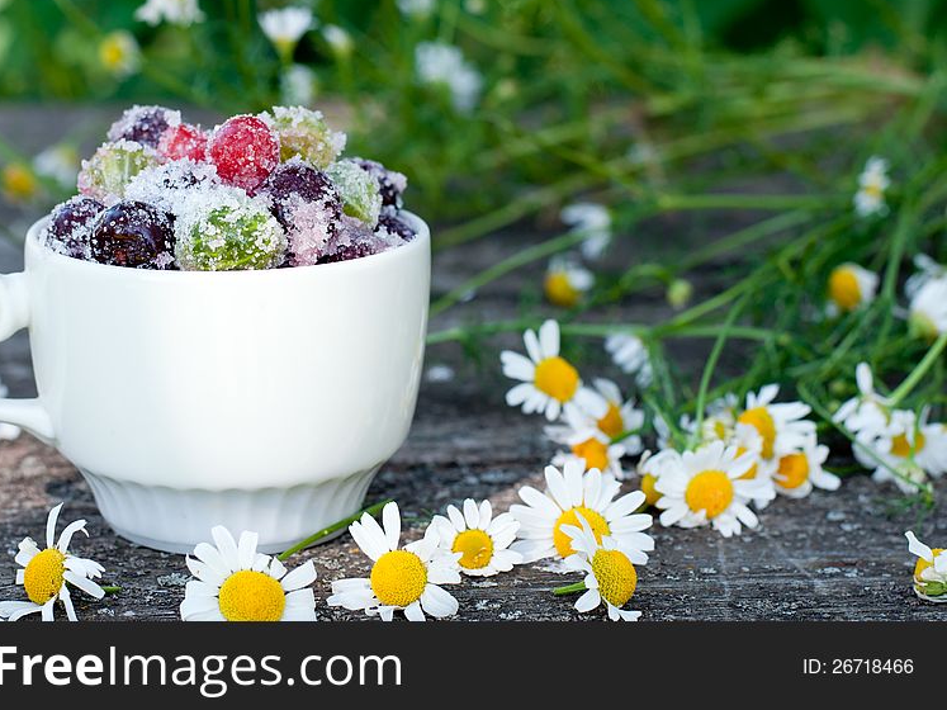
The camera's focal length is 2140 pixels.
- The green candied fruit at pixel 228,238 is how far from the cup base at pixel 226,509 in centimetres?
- Around 5.2 centimetres.
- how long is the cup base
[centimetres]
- close to 4.5 centimetres
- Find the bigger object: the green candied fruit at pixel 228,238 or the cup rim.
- That's the cup rim.
